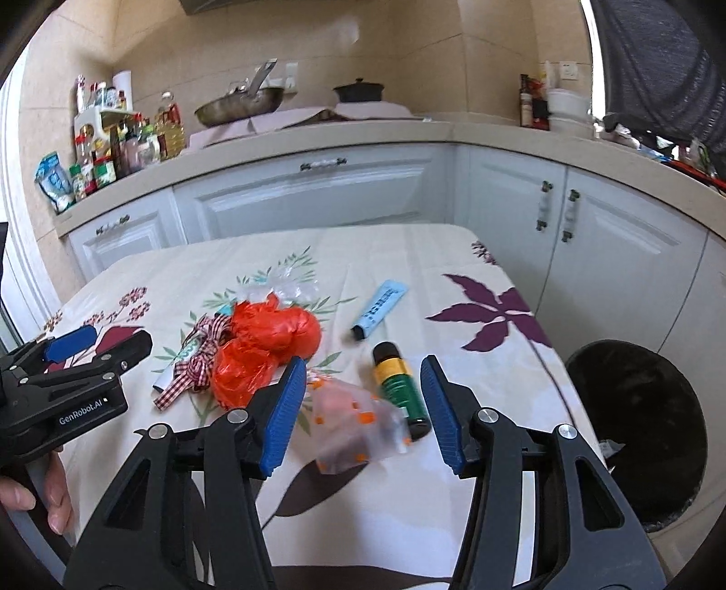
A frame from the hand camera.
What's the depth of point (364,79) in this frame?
101.4 cm
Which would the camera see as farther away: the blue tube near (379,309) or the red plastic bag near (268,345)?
the blue tube
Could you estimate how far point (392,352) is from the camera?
18.6 cm
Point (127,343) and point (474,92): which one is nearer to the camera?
point (127,343)
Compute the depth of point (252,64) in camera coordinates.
82.1 cm
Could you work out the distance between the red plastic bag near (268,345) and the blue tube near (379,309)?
10.0 cm
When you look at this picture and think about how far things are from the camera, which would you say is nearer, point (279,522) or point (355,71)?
point (279,522)
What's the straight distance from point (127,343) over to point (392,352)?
17.7 cm
